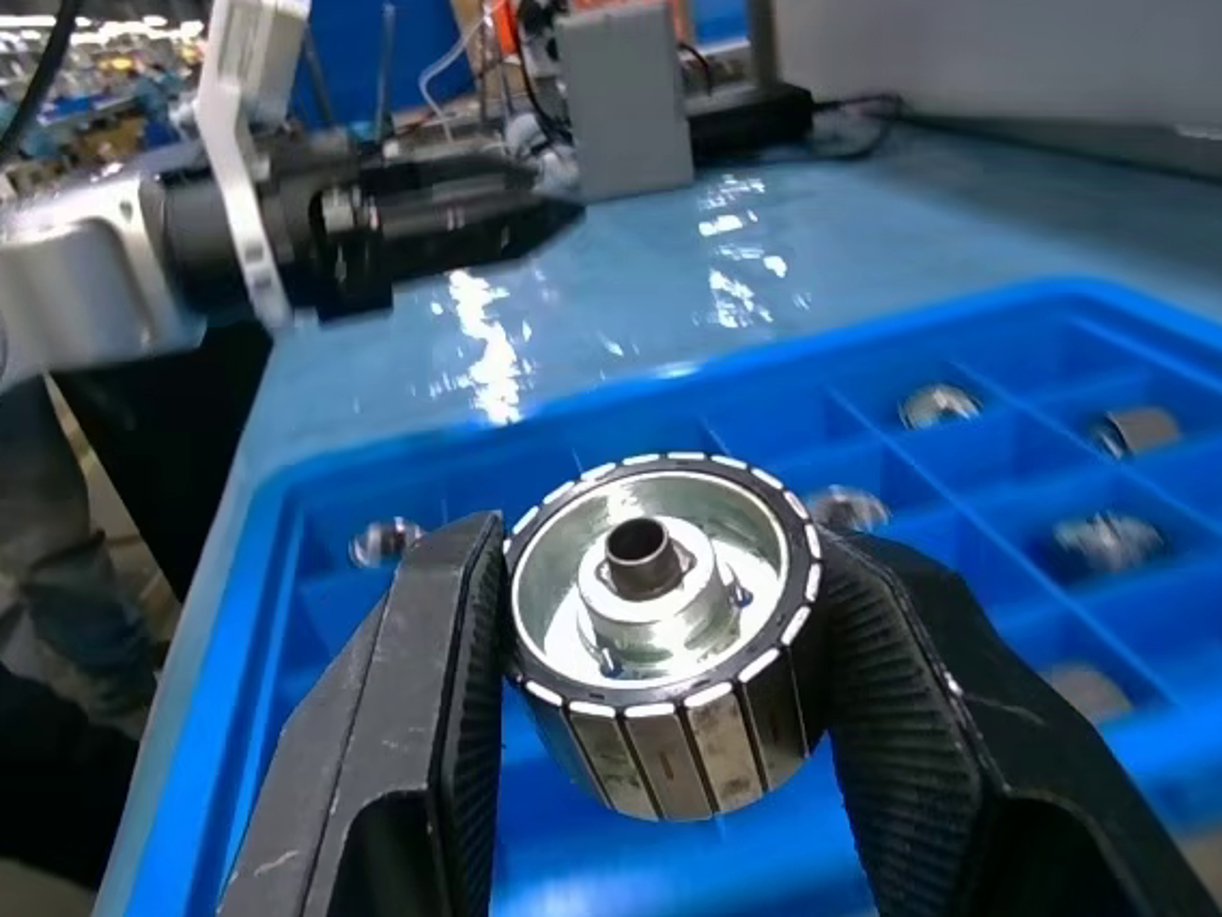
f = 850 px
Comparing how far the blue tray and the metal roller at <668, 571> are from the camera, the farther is the blue tray.
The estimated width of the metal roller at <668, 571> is 29 mm.
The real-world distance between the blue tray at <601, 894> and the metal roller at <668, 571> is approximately 90 mm.
